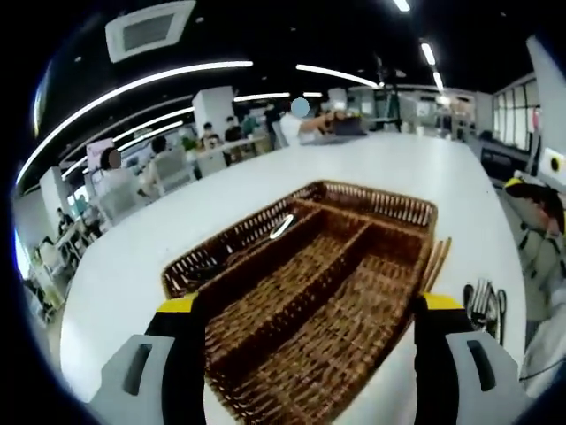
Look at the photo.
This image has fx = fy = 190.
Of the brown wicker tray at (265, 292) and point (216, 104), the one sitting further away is point (216, 104).
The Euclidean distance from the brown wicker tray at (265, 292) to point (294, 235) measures 0.09 metres.
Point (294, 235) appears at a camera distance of 0.26 metres.
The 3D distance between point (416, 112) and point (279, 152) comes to 4.52 metres.
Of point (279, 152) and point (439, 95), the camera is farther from point (439, 95).
